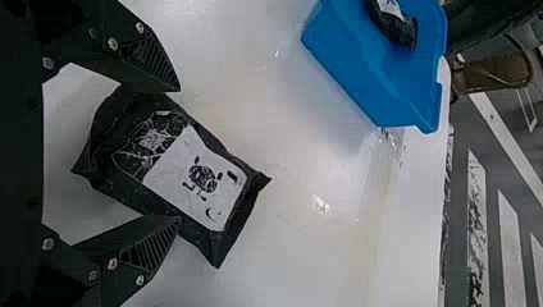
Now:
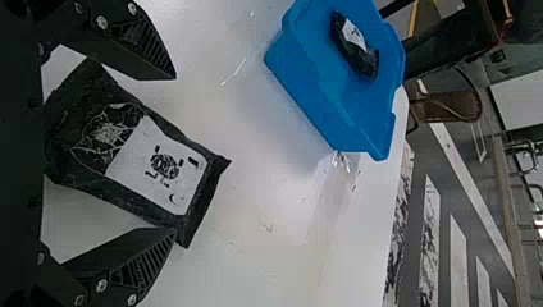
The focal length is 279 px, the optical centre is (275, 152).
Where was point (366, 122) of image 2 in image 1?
[410, 95]
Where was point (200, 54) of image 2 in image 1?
[240, 40]
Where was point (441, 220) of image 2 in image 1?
[487, 197]
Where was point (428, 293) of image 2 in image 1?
[477, 273]
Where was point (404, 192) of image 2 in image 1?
[445, 169]
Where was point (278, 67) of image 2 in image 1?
[317, 45]
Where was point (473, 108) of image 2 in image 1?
[520, 72]
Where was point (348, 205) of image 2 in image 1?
[397, 182]
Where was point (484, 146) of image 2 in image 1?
[534, 114]
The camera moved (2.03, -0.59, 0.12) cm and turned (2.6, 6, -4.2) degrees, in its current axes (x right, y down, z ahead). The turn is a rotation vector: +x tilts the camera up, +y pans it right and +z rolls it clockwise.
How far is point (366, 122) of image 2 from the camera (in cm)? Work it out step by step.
Same point in image 1: (410, 95)
Lens distortion: small
Corrected for the turn = (410, 95) rotated by (-2.6, -6, 4.2) degrees = (378, 119)
Disparity in x = 378 - 366 = 12 px
Pixels from centre = 378 - 275 = 103 px
Depth = (focal length × move right - pixels from centre × move ahead) / disparity = (279 × 2.03 - 103 × 0.12) / 12 = (566.37 - 12.36) / 12 = 554.01 / 12 = 46.2 cm
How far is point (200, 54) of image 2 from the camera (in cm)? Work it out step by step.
Same point in image 1: (240, 40)
Lens distortion: small
Corrected for the turn = (240, 40) rotated by (-2.6, -6, 4.2) degrees = (219, 49)
Disparity in x = 219 - 200 = 19 px
Pixels from centre = 219 - 275 = -56 px
Depth = (focal length × move right - pixels from centre × move ahead) / disparity = (279 × 2.03 - (-56) × 0.12) / 19 = (566.37 - (-6.72)) / 19 = 573.09 / 19 = 30.2 cm
